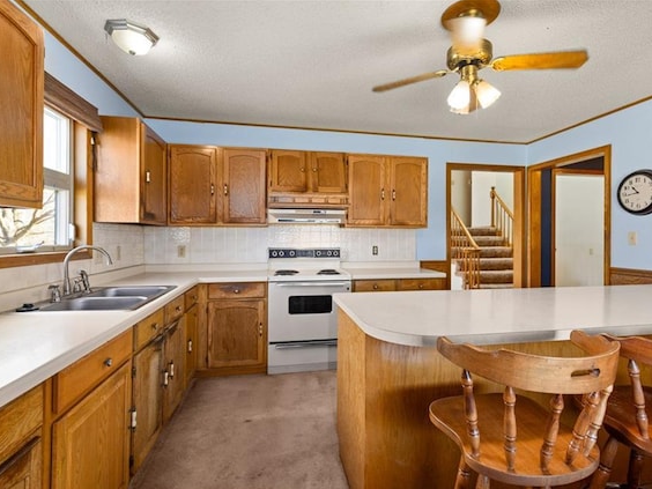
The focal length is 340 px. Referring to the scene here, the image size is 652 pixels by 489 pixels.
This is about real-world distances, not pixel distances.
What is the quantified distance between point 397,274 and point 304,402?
4.70 feet

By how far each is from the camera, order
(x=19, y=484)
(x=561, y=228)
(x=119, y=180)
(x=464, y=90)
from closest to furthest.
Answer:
1. (x=19, y=484)
2. (x=464, y=90)
3. (x=119, y=180)
4. (x=561, y=228)

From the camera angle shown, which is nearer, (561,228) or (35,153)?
(35,153)

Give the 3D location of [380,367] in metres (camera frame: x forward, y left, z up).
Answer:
(1.36, -0.22, -0.49)

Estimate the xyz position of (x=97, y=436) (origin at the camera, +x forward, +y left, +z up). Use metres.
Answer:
(1.33, 0.86, -0.73)

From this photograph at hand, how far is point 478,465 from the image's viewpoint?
946 millimetres

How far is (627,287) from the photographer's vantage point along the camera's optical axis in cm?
210

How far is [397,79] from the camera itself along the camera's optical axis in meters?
2.43

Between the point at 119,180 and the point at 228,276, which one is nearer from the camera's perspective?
the point at 119,180

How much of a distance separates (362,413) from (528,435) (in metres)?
0.60

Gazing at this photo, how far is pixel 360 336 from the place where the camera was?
4.74 ft

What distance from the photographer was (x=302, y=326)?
3.08 metres

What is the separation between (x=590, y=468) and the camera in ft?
3.02

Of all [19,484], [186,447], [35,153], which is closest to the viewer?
[19,484]

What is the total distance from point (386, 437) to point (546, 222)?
358 cm

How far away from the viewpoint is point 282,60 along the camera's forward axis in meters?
2.23

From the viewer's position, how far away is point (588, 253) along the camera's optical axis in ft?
17.2

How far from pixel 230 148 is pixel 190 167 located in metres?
0.41

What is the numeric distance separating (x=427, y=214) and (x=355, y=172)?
91 centimetres

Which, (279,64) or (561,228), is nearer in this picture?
(279,64)

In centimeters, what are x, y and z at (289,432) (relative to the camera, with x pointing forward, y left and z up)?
(218, 23, -120)

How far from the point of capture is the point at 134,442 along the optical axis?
1.68 m

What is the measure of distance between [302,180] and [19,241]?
2.14 m
